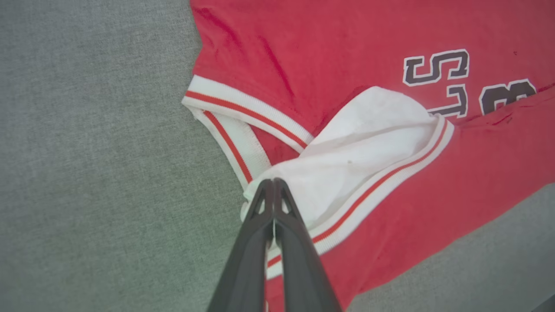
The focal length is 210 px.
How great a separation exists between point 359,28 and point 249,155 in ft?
0.453

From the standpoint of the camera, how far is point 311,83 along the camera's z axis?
0.167 metres

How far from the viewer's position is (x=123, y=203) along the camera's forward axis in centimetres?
15.0

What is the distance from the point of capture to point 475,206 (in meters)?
0.181

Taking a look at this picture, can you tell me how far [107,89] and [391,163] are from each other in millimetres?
222

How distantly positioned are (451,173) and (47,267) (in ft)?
1.030

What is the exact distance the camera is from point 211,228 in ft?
0.513

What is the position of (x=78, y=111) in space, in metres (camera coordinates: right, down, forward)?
(-0.146, -0.029, 0.155)

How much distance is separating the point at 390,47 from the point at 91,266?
11.19 inches

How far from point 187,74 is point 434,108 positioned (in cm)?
20.9

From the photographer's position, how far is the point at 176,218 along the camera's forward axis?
6.05 inches

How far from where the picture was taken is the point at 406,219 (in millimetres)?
170

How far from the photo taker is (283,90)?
0.162 metres

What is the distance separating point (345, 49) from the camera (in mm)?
175

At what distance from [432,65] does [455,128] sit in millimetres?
60

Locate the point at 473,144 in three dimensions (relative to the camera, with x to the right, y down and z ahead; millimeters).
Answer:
(170, -5, 180)

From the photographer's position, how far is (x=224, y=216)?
158 mm

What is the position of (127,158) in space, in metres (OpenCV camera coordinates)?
(-0.108, 0.006, 0.154)
